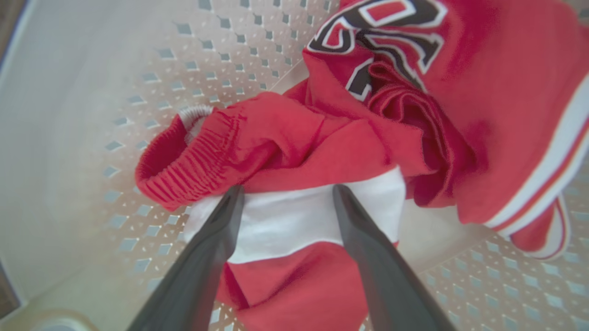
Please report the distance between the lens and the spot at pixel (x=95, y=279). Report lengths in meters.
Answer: 0.111 m.
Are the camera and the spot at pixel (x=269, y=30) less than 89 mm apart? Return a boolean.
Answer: False
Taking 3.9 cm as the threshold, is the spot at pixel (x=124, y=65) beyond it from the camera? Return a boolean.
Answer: True
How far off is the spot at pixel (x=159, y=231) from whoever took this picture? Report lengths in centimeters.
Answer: 14.7 cm.
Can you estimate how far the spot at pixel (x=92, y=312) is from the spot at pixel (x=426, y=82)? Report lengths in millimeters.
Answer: 185 mm.
